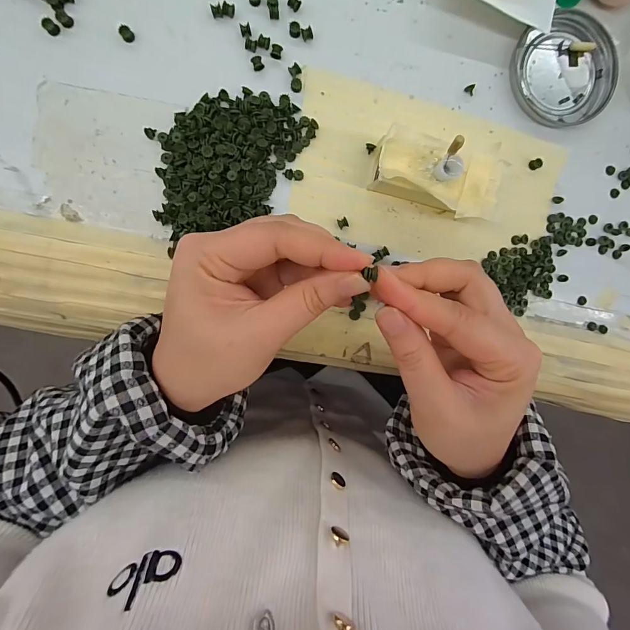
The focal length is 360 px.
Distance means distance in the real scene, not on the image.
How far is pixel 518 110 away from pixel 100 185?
296mm

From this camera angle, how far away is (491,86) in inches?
9.35

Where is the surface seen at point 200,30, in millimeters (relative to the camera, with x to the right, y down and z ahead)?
(-74, -188, 227)

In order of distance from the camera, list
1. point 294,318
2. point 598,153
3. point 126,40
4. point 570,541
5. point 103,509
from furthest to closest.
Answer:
point 570,541 > point 598,153 > point 126,40 > point 103,509 > point 294,318

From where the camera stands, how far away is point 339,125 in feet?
0.783

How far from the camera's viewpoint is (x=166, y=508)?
0.194 m

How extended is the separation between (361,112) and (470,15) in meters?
0.106

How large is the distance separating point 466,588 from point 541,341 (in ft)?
0.569

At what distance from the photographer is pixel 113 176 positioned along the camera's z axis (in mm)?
242

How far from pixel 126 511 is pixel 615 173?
1.269 ft

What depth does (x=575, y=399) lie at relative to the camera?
0.930 ft

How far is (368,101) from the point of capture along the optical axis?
0.777 ft

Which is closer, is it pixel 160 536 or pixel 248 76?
pixel 160 536

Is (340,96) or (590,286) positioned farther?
(590,286)

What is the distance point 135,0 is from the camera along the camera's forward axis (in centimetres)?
22.3

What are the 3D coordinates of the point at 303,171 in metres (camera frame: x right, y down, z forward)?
(-0.006, -0.102, 0.244)

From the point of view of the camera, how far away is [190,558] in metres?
0.172

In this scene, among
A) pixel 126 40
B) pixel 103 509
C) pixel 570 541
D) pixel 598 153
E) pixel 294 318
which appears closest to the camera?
pixel 294 318

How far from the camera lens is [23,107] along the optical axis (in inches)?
9.08

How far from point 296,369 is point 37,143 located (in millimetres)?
304

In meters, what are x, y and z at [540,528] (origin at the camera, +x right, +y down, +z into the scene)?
(0.140, 0.129, 0.224)

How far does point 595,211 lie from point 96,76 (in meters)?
0.364

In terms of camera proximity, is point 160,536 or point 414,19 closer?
point 160,536
